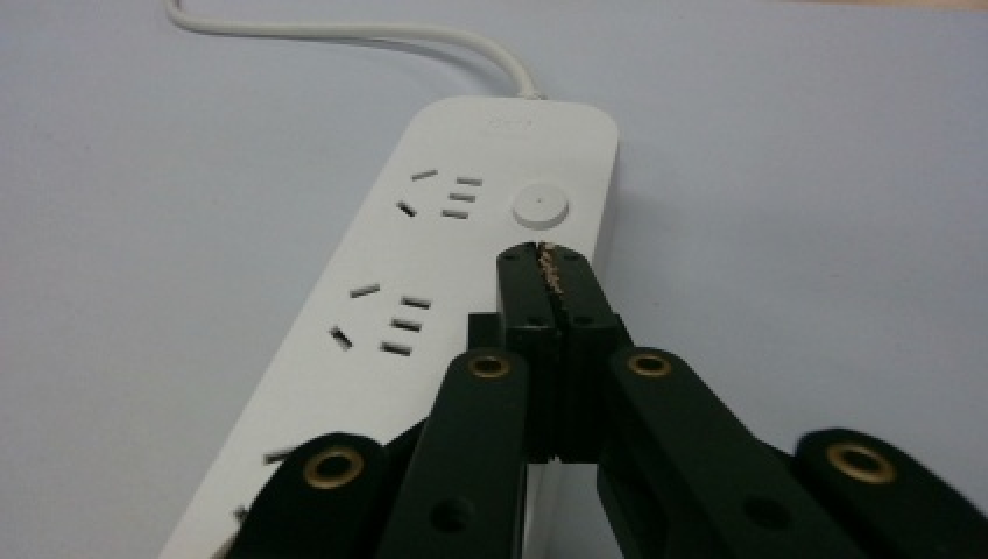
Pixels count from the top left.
width (the round button) - 1.4 centimetres.
the round button depth - 13.2 centimetres.
Euclidean distance the round button @ (x=539, y=203) to the power strip @ (x=492, y=182) - 1.7 centimetres.
